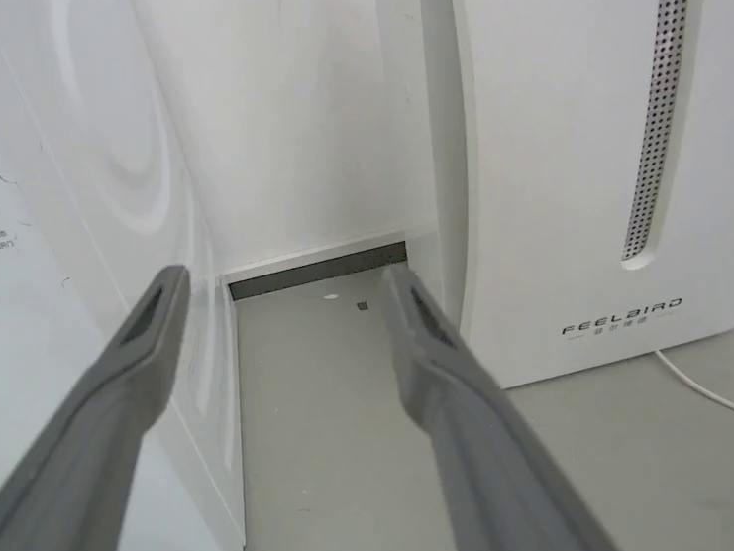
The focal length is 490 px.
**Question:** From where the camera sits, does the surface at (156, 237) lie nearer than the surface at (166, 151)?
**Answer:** Yep.

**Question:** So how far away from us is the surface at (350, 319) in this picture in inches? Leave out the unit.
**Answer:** 32.7

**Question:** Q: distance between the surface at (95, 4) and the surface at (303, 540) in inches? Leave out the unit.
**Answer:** 23.6

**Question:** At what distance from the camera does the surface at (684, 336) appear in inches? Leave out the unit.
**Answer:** 26.6

